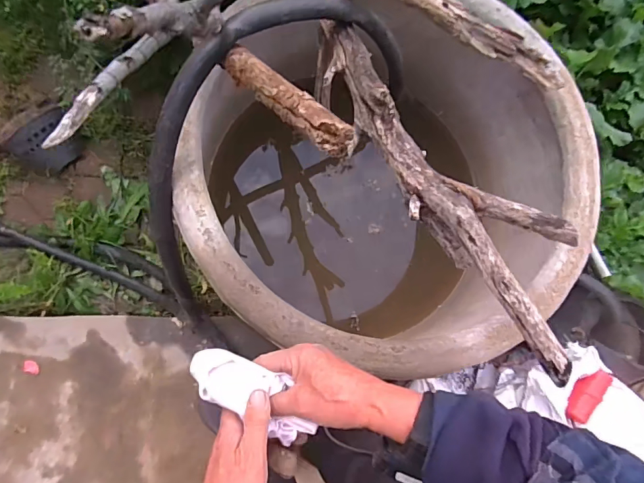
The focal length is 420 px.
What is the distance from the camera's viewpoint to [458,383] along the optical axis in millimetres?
1221

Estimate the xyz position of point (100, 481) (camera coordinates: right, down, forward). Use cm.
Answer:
(-61.6, 66.4, 111.2)

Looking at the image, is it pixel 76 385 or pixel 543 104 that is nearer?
pixel 543 104

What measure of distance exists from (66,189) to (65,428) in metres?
0.747

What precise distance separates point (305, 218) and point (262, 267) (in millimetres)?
278

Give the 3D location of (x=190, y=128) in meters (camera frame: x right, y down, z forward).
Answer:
(-0.234, -0.199, 0.723)

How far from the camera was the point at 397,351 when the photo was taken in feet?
2.310

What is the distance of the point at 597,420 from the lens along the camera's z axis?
1223 millimetres

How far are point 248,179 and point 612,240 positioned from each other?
3.922 feet

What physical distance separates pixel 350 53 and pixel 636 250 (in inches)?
49.98

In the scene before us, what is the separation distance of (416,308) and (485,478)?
1104 millimetres

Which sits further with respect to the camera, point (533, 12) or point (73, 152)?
point (533, 12)

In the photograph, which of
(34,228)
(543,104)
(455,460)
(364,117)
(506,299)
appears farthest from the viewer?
(34,228)

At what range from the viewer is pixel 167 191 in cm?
69.9

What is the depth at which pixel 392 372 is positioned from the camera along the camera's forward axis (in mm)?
695

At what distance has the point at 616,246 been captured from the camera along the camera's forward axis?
1.368 metres

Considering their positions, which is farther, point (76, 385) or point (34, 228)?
point (34, 228)

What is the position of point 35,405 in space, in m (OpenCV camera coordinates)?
(-0.818, 0.469, 1.129)

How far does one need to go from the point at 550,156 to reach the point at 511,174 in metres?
0.145

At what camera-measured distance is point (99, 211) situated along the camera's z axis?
134.1cm

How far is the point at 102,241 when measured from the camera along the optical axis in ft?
4.254

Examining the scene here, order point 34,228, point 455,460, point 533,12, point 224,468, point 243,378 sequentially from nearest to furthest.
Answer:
1. point 455,460
2. point 224,468
3. point 243,378
4. point 34,228
5. point 533,12

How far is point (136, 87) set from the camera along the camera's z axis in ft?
4.335
